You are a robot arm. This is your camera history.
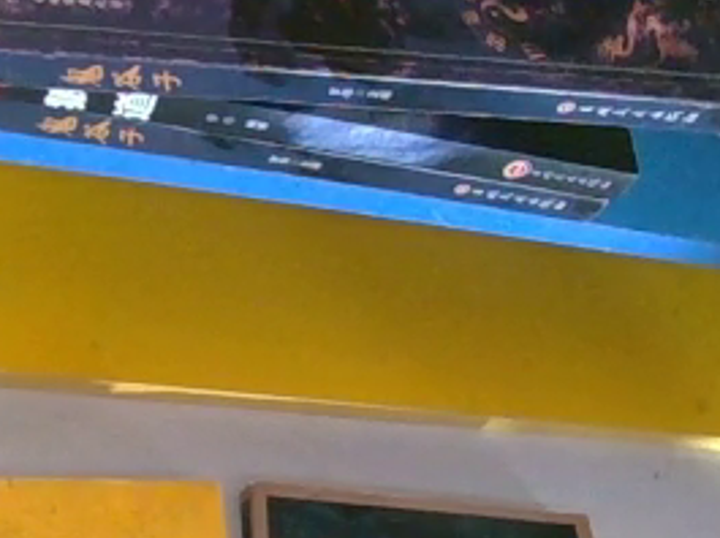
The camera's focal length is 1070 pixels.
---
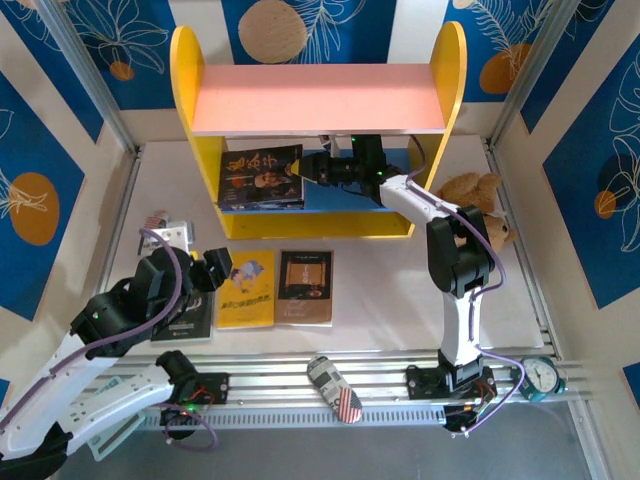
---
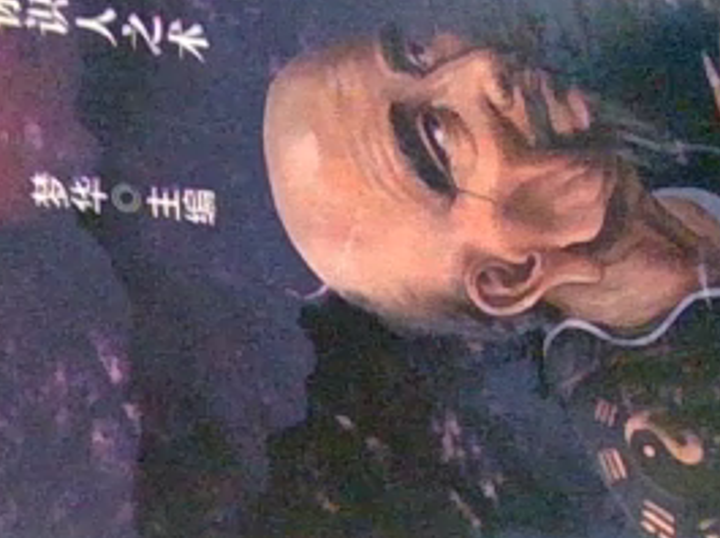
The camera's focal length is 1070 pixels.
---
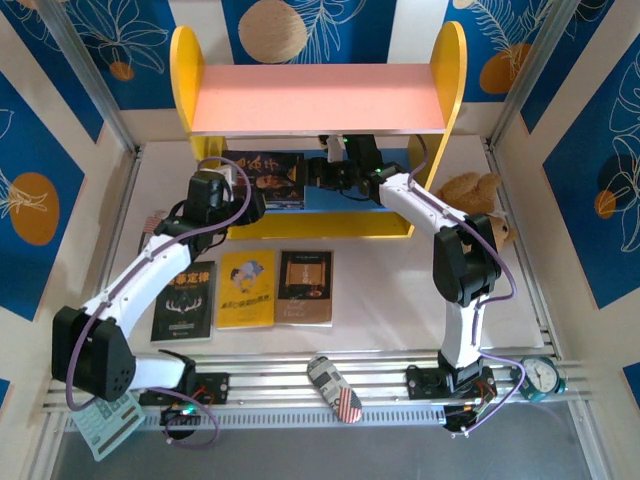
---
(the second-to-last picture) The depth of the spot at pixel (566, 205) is 15 cm.
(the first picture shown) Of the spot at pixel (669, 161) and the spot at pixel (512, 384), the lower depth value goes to the spot at pixel (669, 161).
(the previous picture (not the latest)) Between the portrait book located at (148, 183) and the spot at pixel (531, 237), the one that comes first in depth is the portrait book located at (148, 183).
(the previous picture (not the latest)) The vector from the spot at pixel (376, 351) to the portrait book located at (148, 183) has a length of 3 cm.
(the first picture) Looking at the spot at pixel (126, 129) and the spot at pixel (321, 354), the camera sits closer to the spot at pixel (126, 129).
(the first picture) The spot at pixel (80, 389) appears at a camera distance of 40 cm.
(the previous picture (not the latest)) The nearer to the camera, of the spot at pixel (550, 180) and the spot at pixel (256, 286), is the spot at pixel (256, 286).
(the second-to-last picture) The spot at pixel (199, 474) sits 11 cm from the camera.
